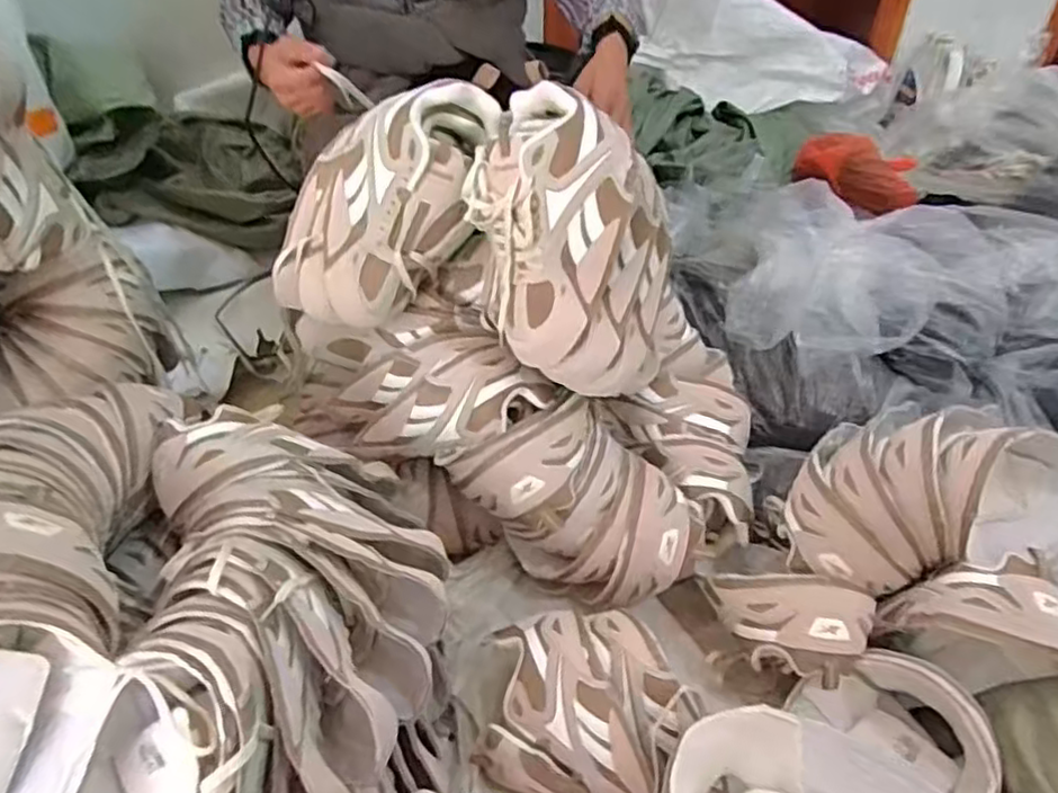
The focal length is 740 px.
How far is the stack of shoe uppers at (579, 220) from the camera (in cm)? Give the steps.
Edges: (541, 81), (607, 397)
Actual size ≈ 31.0 cm
Size in pixels = √((607 − 541)² + (397 − 81)²) = 323 px
Distance = focal length × actual size / size in pixels = 740 × 31.0 / 323 = 71.0 cm
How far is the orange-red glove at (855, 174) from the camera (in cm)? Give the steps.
Edges: (801, 145), (918, 201)
Actual size ≈ 21.7 cm
Size in pixels = √((918 − 801)² + (201 − 145)²) = 130 px
Distance = focal length × actual size / size in pixels = 740 × 21.7 / 130 = 123.5 cm
